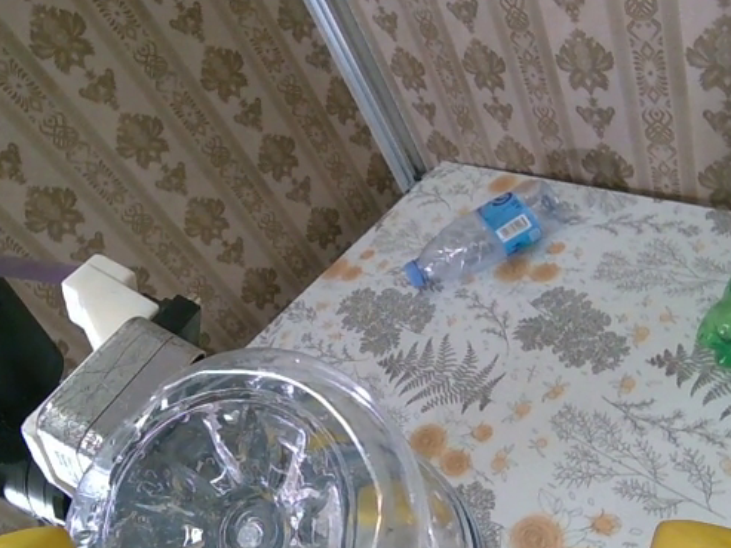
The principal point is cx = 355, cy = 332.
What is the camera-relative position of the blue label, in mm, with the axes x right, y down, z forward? (183, -126, 662)
